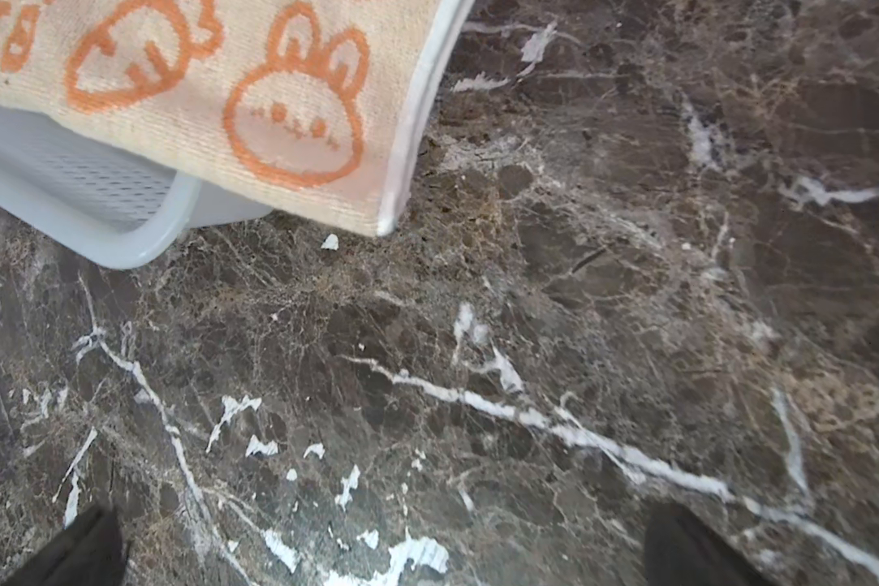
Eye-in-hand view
Question: To slide the orange bunny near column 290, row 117 toward the centre of the photo, which side of it should I push, right or left?
Answer: Left.

Question: The orange bunny should sit in the middle of the final image. Adding canvas is not allowed, only trimming: which side, right or left?
Answer: Right.

